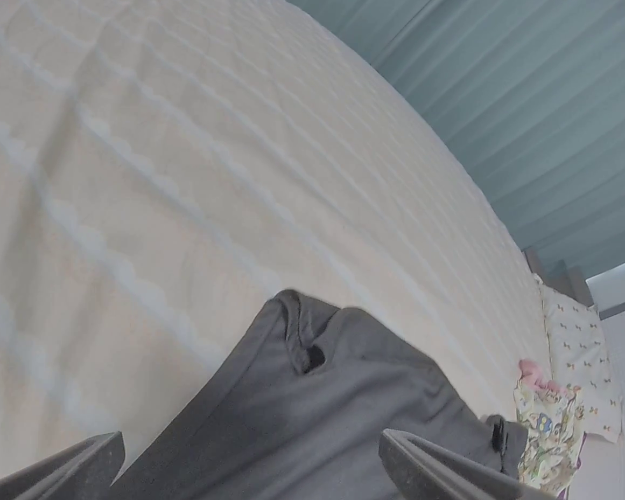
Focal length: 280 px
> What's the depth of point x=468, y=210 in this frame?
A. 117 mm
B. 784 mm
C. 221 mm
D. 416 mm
B.
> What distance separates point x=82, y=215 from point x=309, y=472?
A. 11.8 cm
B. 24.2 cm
B.
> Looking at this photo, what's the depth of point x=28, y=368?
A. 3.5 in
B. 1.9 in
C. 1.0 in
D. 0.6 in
A.
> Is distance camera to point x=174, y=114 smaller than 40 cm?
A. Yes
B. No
A.
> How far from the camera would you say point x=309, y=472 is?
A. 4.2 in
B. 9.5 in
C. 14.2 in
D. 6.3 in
D.
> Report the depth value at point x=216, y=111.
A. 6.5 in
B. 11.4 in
B.
